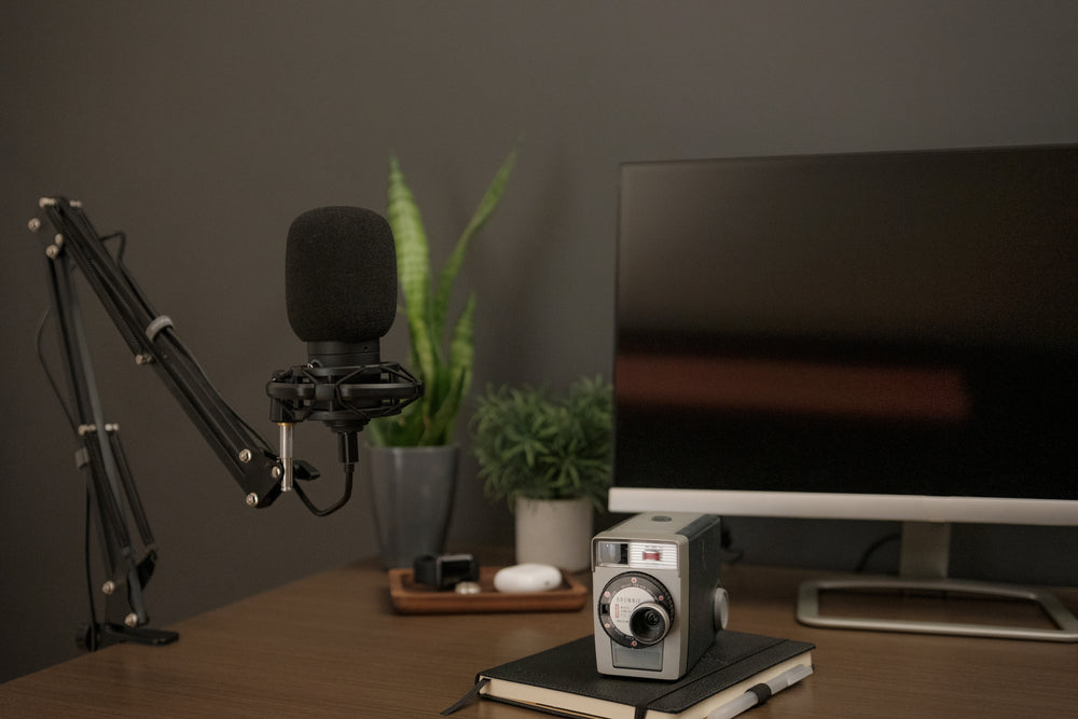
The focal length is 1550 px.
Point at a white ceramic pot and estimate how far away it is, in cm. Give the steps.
Location: (554, 531)
Edges: (516, 521), (591, 543)
Span in the image = sqrt((591 - 516)^2 + (543 - 521)^2) = 78 px
Physical span: about 7.6 cm
Distance from the camera = focal length * physical span / span in the image = 1550 * 7.6 / 78 = 151.0 cm
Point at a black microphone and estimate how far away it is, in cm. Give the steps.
Location: (340, 330)
Edges: (329, 511), (346, 207)
Span in the image = sqrt((346 - 329)^2 + (511 - 207)^2) = 304 px
Physical span: about 21.5 cm
Distance from the camera = focal length * physical span / span in the image = 1550 * 21.5 / 304 = 109.6 cm
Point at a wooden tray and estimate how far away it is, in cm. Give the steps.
Location: (484, 597)
Edges: (389, 595), (585, 597)
Span in the image = sqrt((585 - 389)^2 + (597 - 595)^2) = 196 px
Physical span: about 17.5 cm
Distance from the camera = focal length * physical span / span in the image = 1550 * 17.5 / 196 = 138.4 cm
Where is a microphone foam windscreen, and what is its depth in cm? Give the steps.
Location: (341, 275)
Edges: (340, 207), (341, 341)
Span in the image = sqrt((341 - 340)^2 + (341 - 207)^2) = 134 px
Physical span: about 9.5 cm
Distance from the camera = focal length * physical span / span in the image = 1550 * 9.5 / 134 = 109.9 cm
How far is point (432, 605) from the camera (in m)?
1.374
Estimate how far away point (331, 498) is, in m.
1.837
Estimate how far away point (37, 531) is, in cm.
204.4
